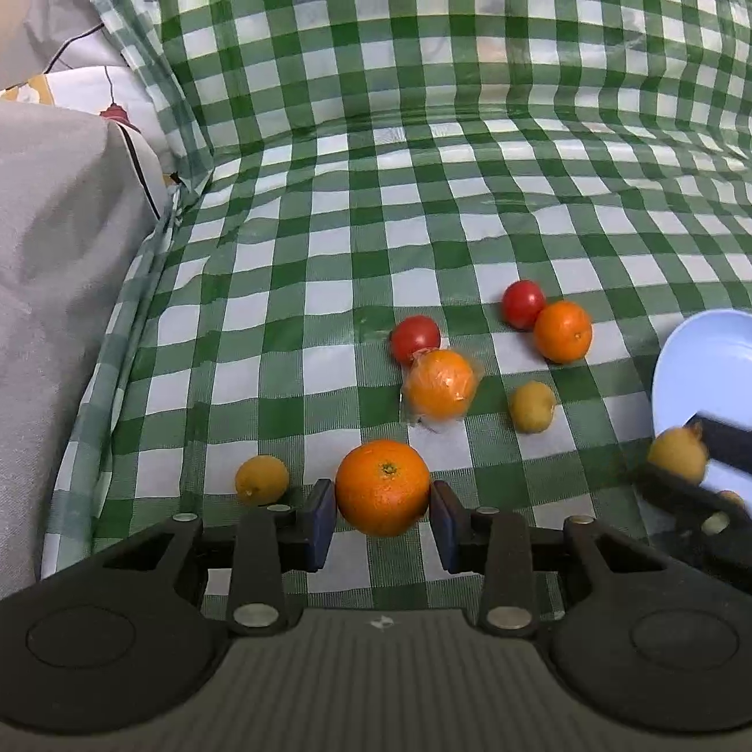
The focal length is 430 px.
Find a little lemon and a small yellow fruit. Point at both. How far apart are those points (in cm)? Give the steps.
Little lemon: at (262, 480), depth ≈ 21.1 cm
Small yellow fruit: at (533, 406), depth ≈ 22.5 cm
Offset in the image plane ≈ 14.8 cm
Depth offset = 22.5 - 21.1 = 1.4 cm
Distance = sqrt(offset in the image plane^2 + depth offset^2) = sqrt(14.8^2 + 1.4^2) = 14.9 cm
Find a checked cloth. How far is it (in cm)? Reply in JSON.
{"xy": [454, 191], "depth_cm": 34.9}
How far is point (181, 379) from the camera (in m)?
0.270
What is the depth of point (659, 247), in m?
0.297
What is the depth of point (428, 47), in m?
0.349
